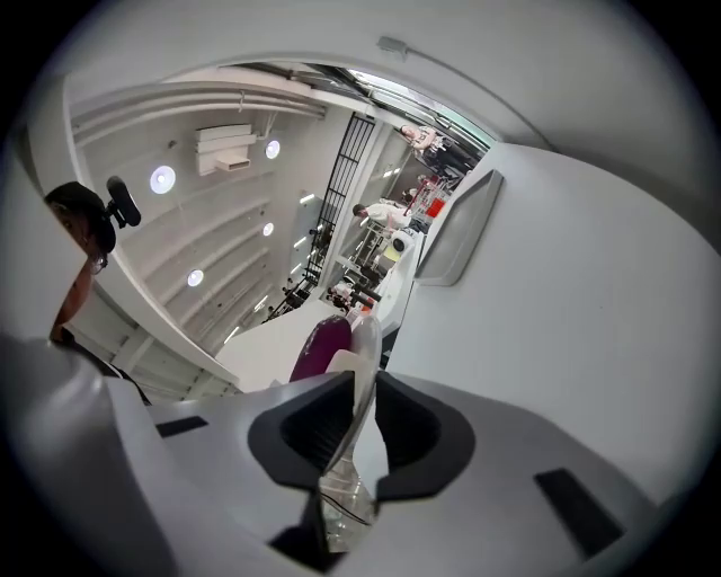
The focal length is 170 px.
3D dist point (361, 129) to point (257, 267)	5.5 m
point (282, 339) observed depth	3.8 m
point (305, 157) depth	4.2 m
viewer distance to point (257, 267)	5.5 m
dist point (305, 157) to point (282, 339)	5.2 m
point (219, 265) camera depth	4.0 m
point (274, 160) distance from viewpoint	4.0 m
